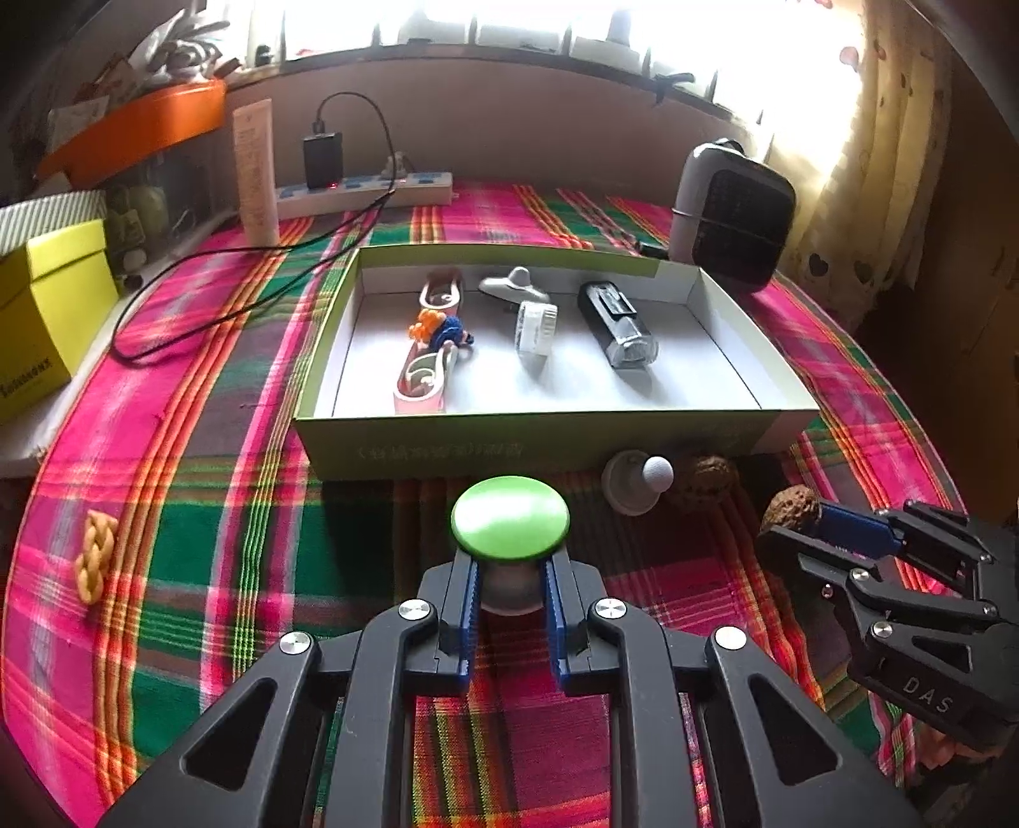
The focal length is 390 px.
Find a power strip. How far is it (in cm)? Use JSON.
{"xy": [422, 188], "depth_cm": 35.5}
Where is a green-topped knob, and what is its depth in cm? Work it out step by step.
Location: (504, 518)
Edge pixels: (451, 519), (569, 519)
Span in pixels = 569 - 451 = 118 px
True span ≈ 3.2 cm
Distance = focal length * true span / span in pixels = 390 * 3.2 / 118 = 10.6 cm
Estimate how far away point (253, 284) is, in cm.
24.0
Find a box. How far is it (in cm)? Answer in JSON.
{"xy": [719, 389], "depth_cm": 20.9}
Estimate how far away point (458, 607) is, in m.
0.078
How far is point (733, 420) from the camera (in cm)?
14.9
